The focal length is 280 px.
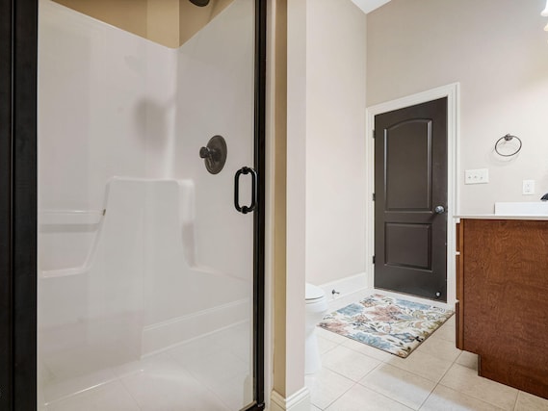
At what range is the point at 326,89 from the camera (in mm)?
2537

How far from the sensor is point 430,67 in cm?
265

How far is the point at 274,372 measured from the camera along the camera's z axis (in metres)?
1.15

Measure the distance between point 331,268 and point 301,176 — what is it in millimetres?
1579

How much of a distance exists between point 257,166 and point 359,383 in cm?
122

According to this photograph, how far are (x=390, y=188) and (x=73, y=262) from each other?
268 cm

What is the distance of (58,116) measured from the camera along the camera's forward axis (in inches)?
48.4

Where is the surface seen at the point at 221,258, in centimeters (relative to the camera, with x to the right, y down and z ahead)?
(-24, 25, 131)

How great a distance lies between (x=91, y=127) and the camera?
4.86ft

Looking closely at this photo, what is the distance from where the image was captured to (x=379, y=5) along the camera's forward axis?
2.98 meters

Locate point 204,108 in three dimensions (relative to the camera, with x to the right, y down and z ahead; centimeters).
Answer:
(-35, -50, 144)

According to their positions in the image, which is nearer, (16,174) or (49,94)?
(16,174)

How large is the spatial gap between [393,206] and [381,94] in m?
1.18

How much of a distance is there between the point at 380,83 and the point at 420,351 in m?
2.53

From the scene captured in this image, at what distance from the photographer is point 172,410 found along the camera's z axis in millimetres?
1162

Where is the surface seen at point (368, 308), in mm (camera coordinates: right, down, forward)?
(847, 924, 2524)

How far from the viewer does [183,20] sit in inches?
61.1

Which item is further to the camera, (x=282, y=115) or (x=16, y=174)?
(x=282, y=115)

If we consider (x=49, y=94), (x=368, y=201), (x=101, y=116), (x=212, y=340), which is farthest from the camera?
(x=368, y=201)

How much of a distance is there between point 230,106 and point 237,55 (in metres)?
0.22

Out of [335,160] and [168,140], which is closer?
[168,140]

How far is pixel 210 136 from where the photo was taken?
141cm

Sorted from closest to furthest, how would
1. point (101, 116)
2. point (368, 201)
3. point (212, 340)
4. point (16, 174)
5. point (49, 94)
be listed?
point (16, 174) < point (49, 94) < point (212, 340) < point (101, 116) < point (368, 201)
